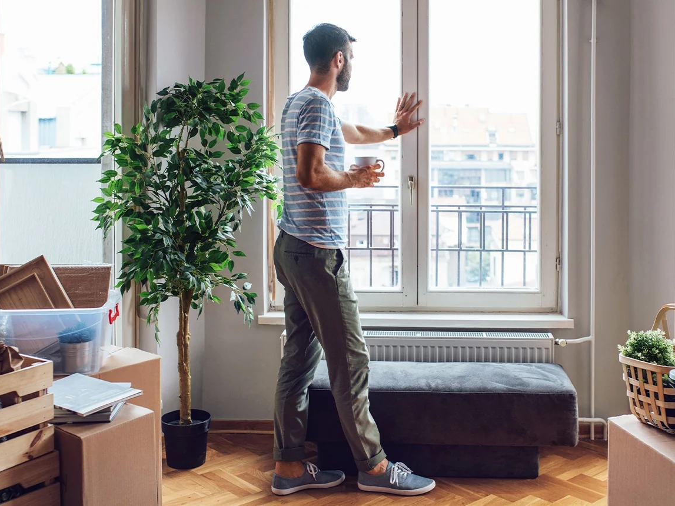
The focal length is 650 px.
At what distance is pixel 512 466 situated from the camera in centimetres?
241

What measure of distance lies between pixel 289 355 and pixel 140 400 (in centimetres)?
57

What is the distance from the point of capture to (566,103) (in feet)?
9.31

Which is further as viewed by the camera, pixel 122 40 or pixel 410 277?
pixel 410 277

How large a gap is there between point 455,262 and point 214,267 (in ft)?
3.91

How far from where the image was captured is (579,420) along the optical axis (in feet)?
9.32

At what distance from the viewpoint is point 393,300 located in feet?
9.88

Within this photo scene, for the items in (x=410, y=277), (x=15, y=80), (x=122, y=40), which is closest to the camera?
(x=15, y=80)

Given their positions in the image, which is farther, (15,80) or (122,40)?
(122,40)

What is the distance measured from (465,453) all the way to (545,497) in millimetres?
303

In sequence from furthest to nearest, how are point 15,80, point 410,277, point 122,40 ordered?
point 410,277
point 122,40
point 15,80

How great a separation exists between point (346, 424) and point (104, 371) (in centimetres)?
83

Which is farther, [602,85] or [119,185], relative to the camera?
[602,85]

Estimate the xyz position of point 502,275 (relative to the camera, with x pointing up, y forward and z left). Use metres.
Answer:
(-0.10, 3.02, -0.76)

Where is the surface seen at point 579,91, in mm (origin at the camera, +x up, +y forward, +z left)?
(697, 2824, -1046)

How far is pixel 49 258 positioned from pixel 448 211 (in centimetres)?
170

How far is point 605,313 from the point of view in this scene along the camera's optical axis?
2.82 metres

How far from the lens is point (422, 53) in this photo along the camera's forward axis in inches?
116

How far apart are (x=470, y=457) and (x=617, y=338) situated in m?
0.92

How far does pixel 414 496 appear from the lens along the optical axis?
89.2 inches

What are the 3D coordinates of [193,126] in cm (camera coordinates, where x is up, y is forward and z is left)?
(47, 241, 53)

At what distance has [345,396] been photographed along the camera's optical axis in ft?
7.24

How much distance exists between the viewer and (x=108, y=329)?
1.95 m
